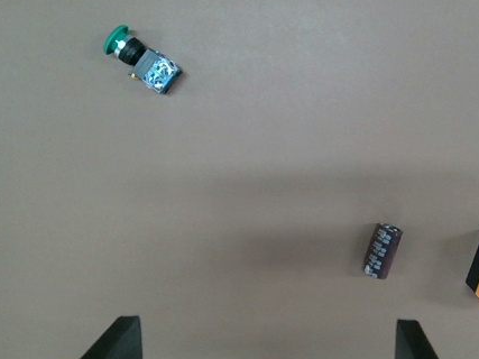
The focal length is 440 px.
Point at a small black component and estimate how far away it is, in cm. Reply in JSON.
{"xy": [386, 235], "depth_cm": 51.3}
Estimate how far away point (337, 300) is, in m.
0.548
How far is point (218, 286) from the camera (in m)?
0.541
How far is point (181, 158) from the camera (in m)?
0.513
